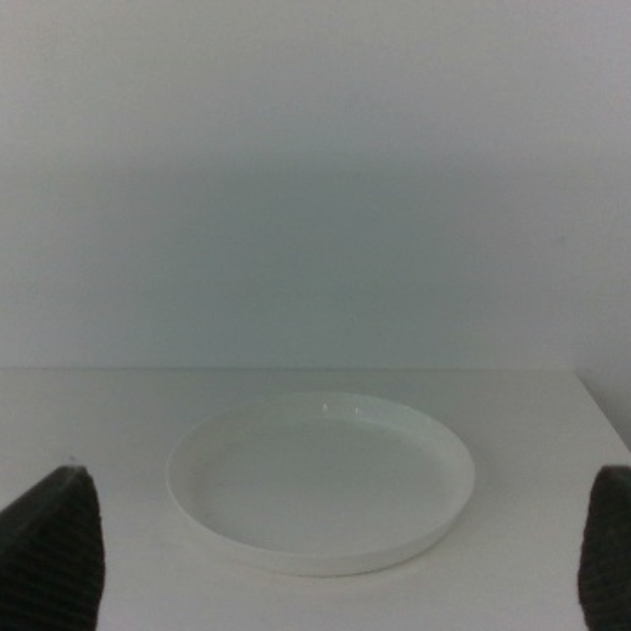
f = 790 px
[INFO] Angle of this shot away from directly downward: 70 degrees
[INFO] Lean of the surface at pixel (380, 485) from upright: 89 degrees
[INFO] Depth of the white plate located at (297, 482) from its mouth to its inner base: 0.016 m
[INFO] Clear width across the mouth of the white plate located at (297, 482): 0.181 m
